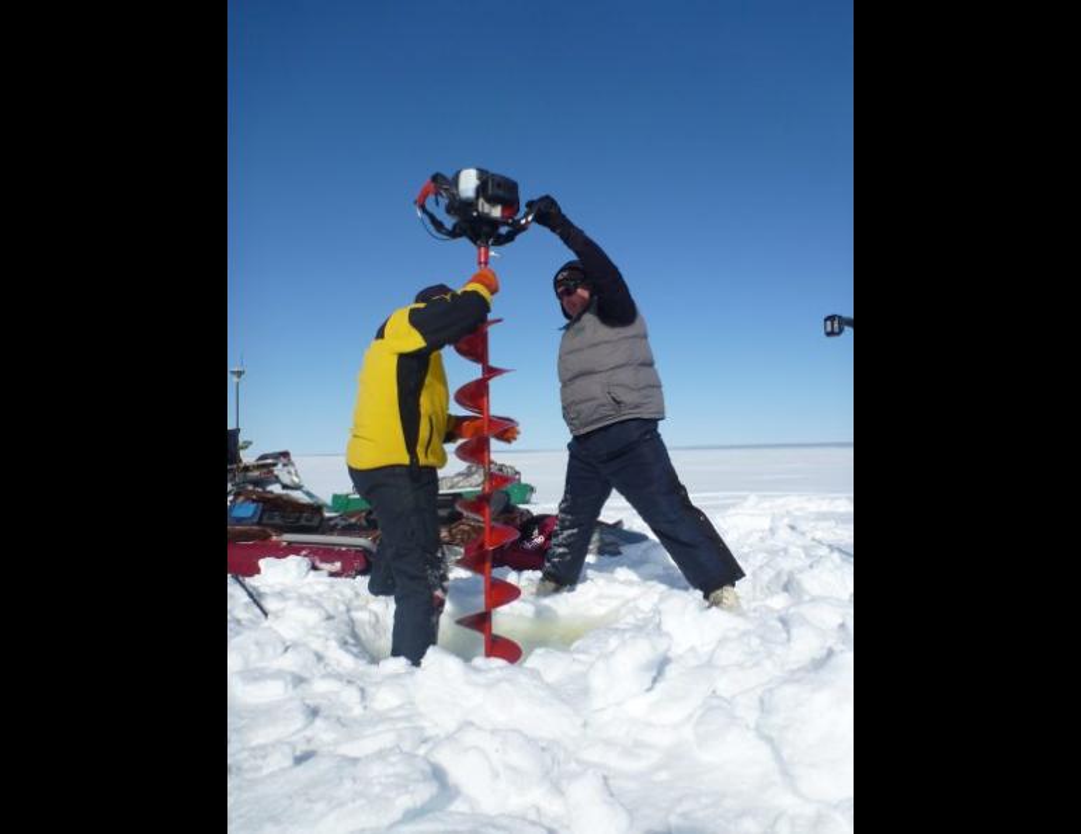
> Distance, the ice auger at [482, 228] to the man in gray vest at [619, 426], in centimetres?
119.6
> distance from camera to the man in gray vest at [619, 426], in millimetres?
3647
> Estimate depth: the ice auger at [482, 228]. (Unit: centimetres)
317.0
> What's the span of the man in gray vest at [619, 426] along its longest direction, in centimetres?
223.4
